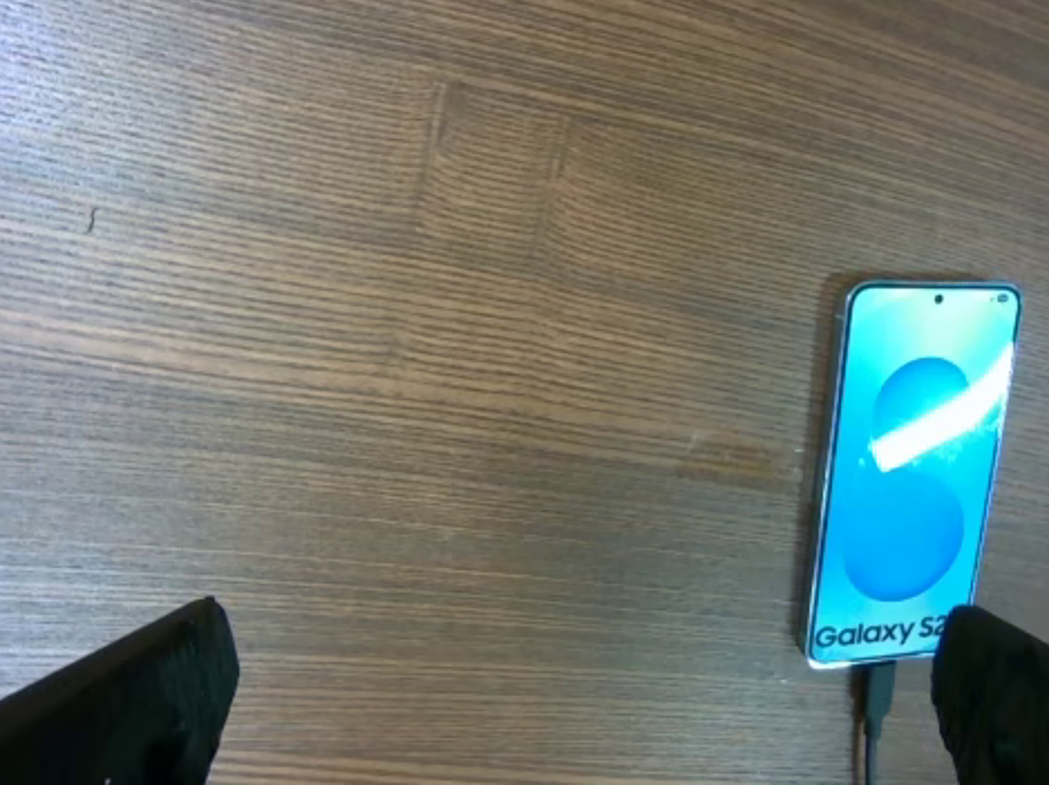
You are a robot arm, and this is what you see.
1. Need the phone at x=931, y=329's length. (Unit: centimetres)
~14.5 cm.
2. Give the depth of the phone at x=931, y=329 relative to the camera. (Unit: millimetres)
~251 mm.
